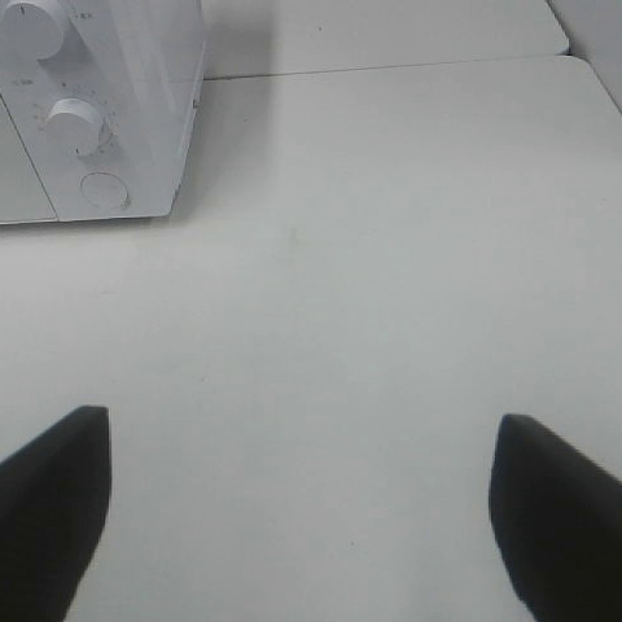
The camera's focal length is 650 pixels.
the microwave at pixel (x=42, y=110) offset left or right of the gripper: Left by 6.9 inches
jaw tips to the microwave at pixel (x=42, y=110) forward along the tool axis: 14.6 inches
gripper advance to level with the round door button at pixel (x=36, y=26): 12.9 inches
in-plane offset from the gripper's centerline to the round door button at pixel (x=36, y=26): Left by 6.2 inches, then up by 3.1 inches
